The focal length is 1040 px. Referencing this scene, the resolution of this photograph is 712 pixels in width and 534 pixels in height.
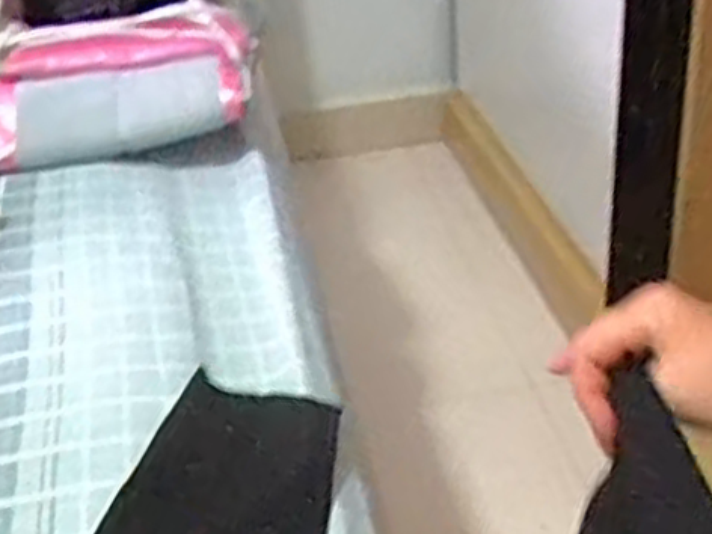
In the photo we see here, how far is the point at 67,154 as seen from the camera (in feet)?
3.14

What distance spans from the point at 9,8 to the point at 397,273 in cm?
68.2

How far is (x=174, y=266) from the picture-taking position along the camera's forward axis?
31.66 inches

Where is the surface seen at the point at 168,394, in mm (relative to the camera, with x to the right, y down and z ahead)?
(-117, 80, 646)

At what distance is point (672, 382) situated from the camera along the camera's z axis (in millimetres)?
501

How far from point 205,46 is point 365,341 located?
1.766 ft

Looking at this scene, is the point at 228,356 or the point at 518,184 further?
the point at 518,184

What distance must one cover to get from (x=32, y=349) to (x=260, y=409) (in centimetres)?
17.0

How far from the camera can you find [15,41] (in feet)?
3.36

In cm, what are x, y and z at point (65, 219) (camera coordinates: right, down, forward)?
(-24.1, -3.9, 85.4)

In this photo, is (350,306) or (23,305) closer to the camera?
(23,305)

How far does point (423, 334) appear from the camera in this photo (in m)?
1.45

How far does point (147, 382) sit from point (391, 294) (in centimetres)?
85.7

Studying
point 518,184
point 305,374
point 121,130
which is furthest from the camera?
point 518,184

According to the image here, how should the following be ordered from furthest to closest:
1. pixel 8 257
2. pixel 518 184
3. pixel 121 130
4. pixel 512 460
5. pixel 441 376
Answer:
pixel 518 184
pixel 441 376
pixel 512 460
pixel 121 130
pixel 8 257

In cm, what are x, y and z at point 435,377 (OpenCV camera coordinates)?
(10.3, 14.5, 137.4)

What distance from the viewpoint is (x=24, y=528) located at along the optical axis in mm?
565

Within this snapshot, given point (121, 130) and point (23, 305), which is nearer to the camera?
point (23, 305)

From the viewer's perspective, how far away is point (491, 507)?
3.787 ft

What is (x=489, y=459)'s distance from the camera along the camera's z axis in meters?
1.21

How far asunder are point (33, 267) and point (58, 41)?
1.087ft

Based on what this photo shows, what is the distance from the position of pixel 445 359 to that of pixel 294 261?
60.3 centimetres

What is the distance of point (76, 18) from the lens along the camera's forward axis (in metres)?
1.09
